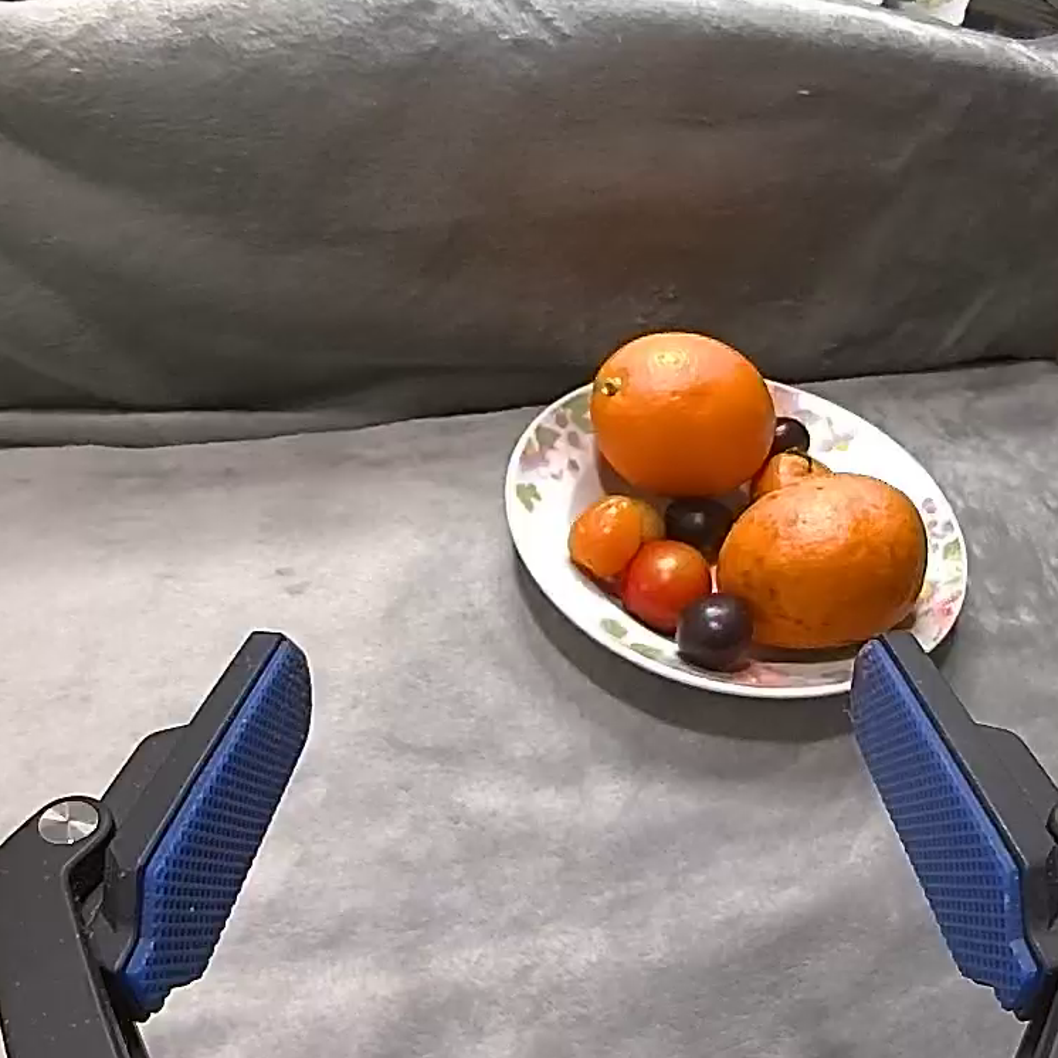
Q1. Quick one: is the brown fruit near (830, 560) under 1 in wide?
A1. No

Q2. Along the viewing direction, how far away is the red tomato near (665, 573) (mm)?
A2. Approximately 292 mm.

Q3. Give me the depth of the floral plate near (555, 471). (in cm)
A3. The camera is 33.8 cm from the floral plate near (555, 471).

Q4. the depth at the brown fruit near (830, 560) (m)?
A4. Maybe 0.257 m.

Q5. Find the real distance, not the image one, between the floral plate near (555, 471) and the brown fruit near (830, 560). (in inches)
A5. Best guess: 4.7 in.

